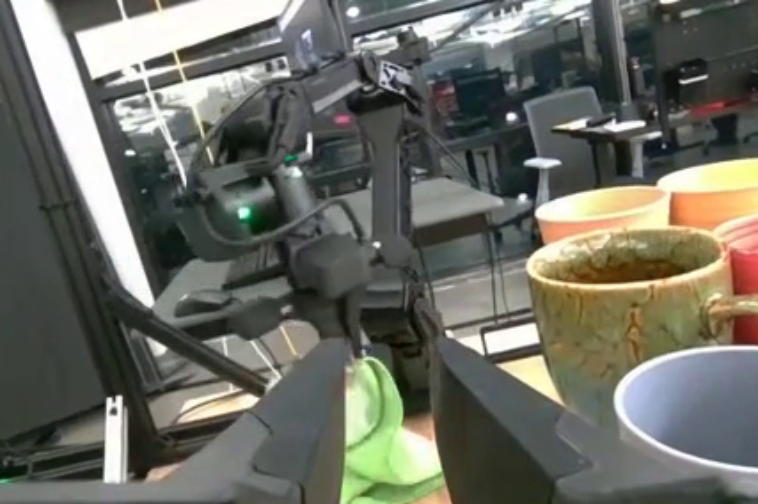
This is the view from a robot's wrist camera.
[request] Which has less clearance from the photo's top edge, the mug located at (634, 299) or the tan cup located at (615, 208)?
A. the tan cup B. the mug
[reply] A
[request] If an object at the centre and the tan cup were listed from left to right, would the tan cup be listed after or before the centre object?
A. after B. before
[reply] A
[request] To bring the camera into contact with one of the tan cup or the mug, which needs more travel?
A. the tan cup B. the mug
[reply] A
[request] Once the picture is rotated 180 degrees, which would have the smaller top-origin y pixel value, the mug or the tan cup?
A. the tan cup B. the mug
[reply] B
